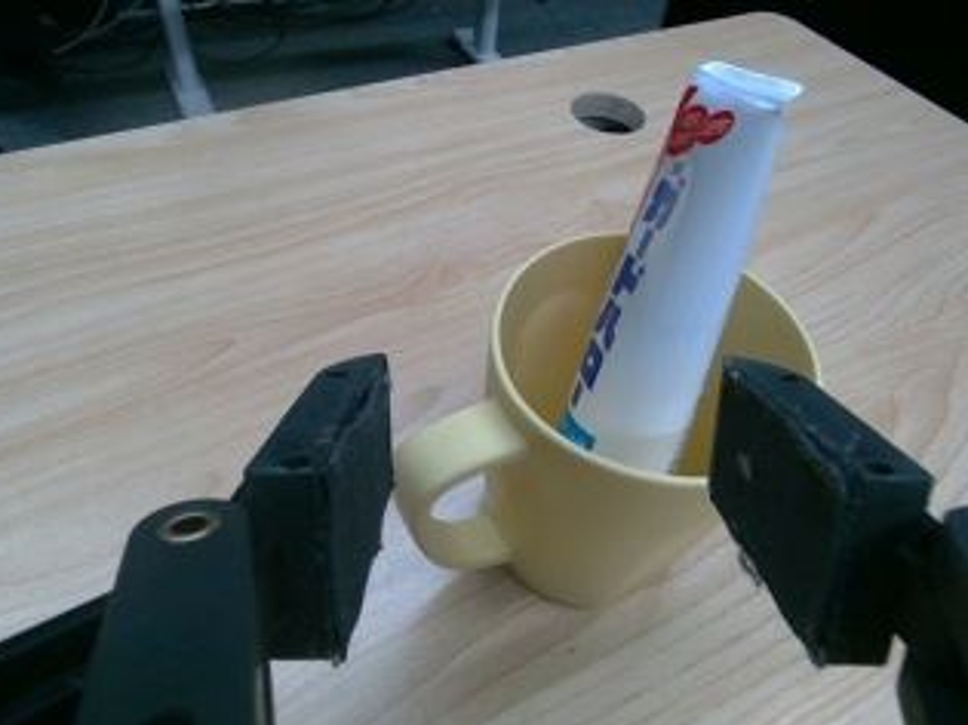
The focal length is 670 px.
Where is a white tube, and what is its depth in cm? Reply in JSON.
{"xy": [674, 262], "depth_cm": 16.2}
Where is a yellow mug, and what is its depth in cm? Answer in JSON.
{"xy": [600, 468], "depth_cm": 14.9}
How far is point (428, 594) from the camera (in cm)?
22.8
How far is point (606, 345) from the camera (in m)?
0.180
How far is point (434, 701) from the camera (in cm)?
20.7
